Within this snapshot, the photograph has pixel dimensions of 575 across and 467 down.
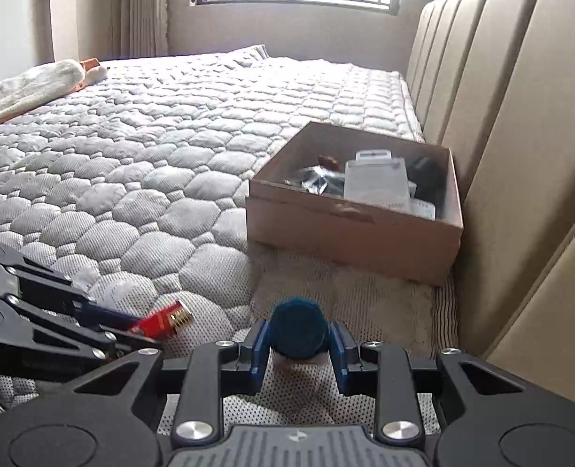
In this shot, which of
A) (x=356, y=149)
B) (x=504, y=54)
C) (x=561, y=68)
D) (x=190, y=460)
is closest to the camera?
(x=190, y=460)

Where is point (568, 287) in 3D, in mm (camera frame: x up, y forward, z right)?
(-28, 140, 149)

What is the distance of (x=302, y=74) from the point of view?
1.05m

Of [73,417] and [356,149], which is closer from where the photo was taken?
[73,417]

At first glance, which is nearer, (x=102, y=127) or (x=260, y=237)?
(x=260, y=237)

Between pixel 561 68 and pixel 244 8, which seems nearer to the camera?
pixel 561 68

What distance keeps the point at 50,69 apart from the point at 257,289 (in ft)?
4.14

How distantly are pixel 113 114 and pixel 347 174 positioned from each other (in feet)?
2.00

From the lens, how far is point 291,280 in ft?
1.04

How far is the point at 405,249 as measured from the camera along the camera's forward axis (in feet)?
0.98

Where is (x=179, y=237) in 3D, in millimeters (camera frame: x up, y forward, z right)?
(-4, 362, -116)

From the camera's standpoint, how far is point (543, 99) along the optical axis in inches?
7.44

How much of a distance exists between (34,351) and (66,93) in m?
1.17

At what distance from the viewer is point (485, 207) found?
0.28 m

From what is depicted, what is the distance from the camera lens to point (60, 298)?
194 mm

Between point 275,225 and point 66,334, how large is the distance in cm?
22.1

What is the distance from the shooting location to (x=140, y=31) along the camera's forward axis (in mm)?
2086

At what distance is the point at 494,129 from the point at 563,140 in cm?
13.6

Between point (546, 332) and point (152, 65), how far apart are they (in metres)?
1.51

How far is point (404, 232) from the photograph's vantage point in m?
0.29

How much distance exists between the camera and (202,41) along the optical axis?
2.19 meters

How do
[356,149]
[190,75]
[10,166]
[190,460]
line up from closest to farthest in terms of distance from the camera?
[190,460] → [356,149] → [10,166] → [190,75]

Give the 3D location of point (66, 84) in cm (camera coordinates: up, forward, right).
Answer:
(51.4, 94.0, -76.4)
